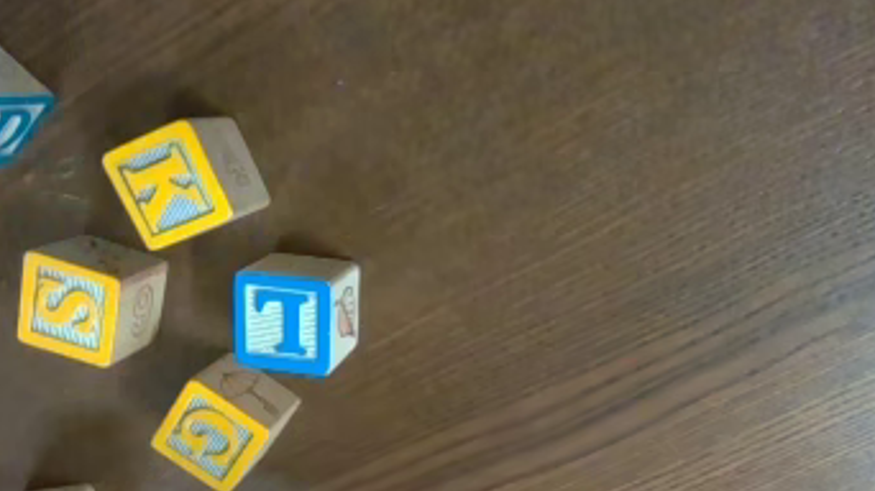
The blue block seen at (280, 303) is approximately 3.1 cm in width.
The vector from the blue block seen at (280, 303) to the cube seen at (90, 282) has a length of 5.9 cm.
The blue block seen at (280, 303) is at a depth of 25.2 cm.
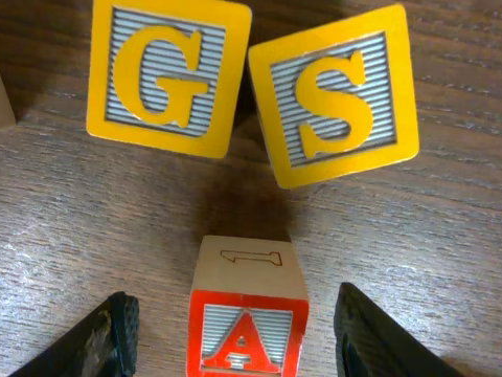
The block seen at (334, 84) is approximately 3.0 cm in width.
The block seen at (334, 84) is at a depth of 6.6 cm.
